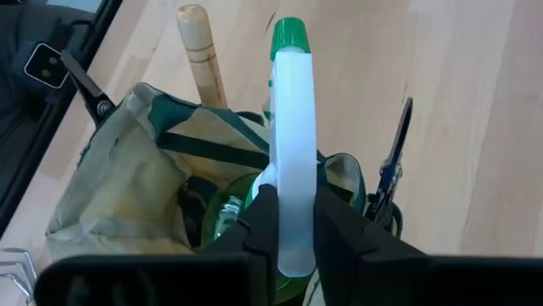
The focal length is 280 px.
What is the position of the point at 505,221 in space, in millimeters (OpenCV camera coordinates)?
(192, 57, 223)

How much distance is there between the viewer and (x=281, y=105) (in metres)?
0.097

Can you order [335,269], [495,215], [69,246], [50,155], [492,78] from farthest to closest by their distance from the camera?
[50,155], [492,78], [495,215], [69,246], [335,269]

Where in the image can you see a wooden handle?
[200,55]

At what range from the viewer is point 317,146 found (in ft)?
0.889

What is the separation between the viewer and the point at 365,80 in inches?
10.88

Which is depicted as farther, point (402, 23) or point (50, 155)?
point (50, 155)

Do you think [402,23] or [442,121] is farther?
[402,23]

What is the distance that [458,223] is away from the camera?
229mm

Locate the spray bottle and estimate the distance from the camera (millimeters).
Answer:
(293, 127), 95 millimeters

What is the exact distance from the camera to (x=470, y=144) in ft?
0.793

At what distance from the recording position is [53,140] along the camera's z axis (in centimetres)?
34.7

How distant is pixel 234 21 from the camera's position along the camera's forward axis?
328mm

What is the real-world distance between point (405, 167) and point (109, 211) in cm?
23.4

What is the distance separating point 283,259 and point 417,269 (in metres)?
0.057

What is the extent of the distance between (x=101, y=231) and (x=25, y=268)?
0.864 ft

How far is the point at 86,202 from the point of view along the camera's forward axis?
0.149 meters

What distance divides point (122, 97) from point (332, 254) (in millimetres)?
343

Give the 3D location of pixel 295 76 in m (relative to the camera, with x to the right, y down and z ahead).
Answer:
(0.009, -0.027, 0.100)
